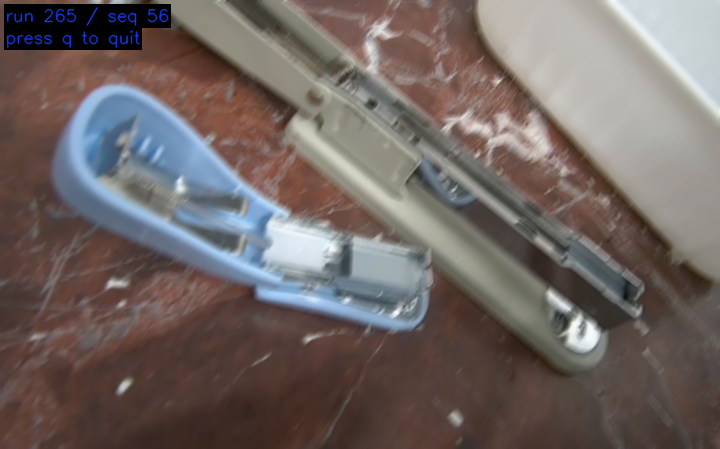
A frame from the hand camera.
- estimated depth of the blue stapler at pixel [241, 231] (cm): 12.3
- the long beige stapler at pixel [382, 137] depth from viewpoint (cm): 15.0
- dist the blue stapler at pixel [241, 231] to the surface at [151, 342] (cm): 3.6
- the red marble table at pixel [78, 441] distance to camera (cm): 10.8
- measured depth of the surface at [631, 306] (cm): 15.1
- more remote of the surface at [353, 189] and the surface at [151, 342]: surface at [353, 189]
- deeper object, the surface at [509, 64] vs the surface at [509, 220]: surface at [509, 64]
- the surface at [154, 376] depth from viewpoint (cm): 11.9
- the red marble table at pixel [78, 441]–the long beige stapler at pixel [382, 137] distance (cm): 11.3
